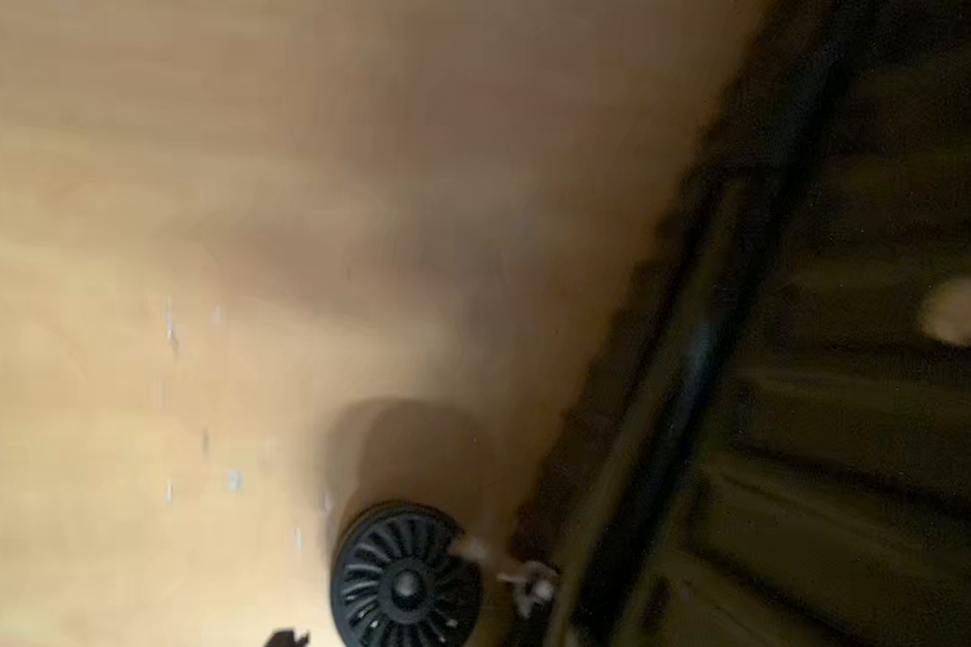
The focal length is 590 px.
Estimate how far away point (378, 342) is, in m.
0.243
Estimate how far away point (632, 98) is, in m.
0.256
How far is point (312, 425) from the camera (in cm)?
23.9
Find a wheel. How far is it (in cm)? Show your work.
Pixel: (401, 590)
Endpoints: (330, 575), (479, 609)
Size in the image = sqrt((479 - 330)^2 + (609 - 575)^2) = 153 px
Physical size ≈ 5.9 cm
Depth = focal length * physical size / size in the image = 590 * 5.9 / 153 = 22.8 cm
